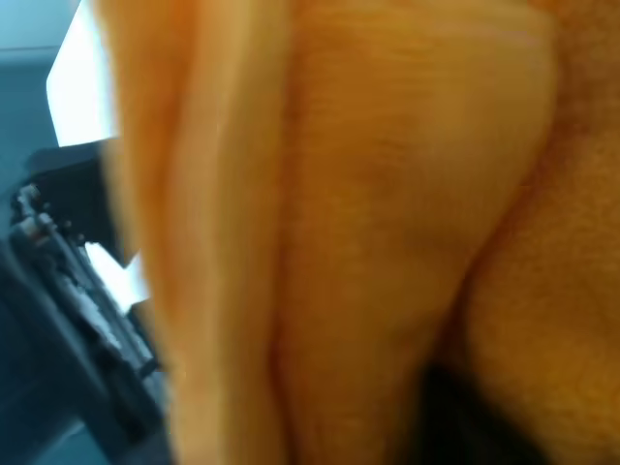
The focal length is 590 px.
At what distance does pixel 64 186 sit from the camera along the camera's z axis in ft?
0.620

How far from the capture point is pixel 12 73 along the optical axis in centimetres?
68.5

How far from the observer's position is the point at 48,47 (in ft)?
2.183

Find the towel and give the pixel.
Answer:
[387,194]

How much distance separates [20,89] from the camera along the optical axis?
0.709 m
